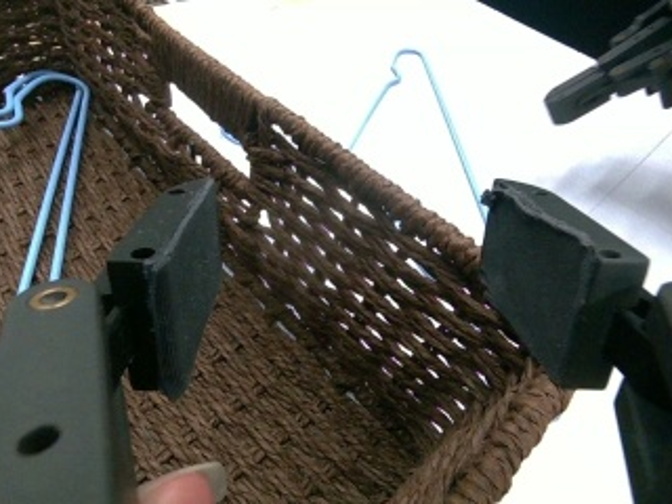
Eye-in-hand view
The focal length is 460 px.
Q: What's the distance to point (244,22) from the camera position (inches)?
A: 18.7 in.
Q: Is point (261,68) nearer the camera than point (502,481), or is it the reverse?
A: Point (502,481).
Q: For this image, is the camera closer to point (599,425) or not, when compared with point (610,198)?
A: Yes.
